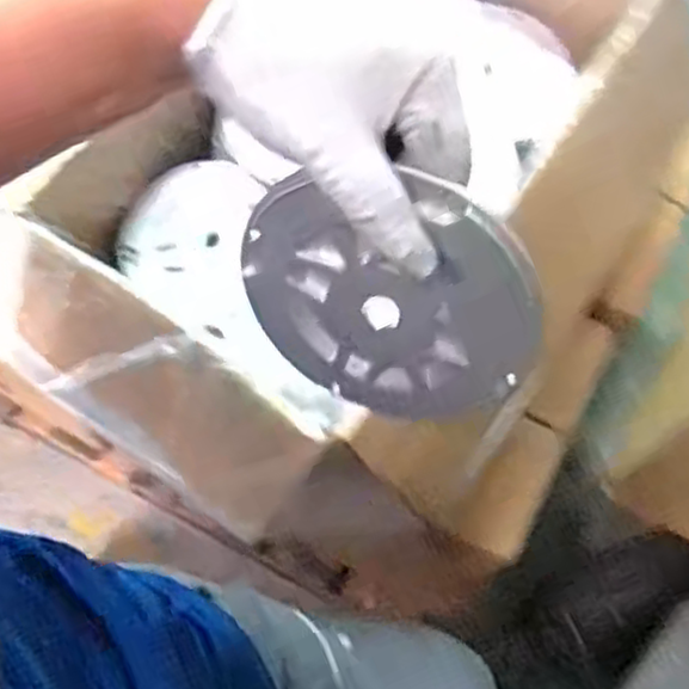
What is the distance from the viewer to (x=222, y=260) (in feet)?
2.124

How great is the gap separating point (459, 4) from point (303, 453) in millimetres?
438

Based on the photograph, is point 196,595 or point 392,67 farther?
point 196,595

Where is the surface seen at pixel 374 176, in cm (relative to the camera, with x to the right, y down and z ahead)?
(1.0, -6.0, 31.5)

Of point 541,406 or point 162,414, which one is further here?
point 541,406

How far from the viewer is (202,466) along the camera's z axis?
1.819ft

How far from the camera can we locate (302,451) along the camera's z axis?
516 mm

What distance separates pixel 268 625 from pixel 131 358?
0.199 meters

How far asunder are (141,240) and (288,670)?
0.341 meters

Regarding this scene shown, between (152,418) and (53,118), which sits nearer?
(53,118)

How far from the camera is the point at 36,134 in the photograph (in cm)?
34.5

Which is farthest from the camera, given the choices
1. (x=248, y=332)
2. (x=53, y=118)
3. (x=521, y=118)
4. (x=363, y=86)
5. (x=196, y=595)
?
(x=521, y=118)

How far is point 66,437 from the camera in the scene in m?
1.174

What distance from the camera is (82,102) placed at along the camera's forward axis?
13.19 inches

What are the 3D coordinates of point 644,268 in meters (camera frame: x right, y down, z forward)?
(0.276, -0.067, 0.800)

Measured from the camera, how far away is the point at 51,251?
1.754 ft

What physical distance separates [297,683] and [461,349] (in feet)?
0.921

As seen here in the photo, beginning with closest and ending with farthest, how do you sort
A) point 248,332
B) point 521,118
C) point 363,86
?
point 363,86
point 248,332
point 521,118

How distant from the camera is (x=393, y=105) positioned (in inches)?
12.16

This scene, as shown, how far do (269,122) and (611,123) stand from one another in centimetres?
36.1

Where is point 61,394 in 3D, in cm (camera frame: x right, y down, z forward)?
(-19.8, 3.6, 57.5)

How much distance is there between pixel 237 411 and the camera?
1.743 ft

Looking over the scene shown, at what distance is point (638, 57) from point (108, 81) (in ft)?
1.388
